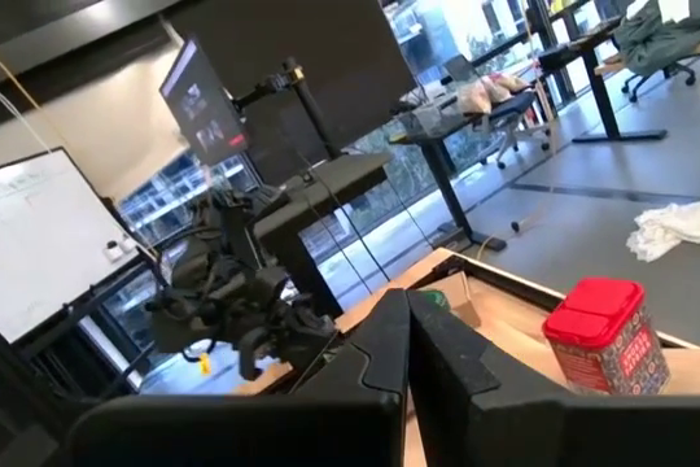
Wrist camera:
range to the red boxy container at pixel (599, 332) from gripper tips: 8.5 inches
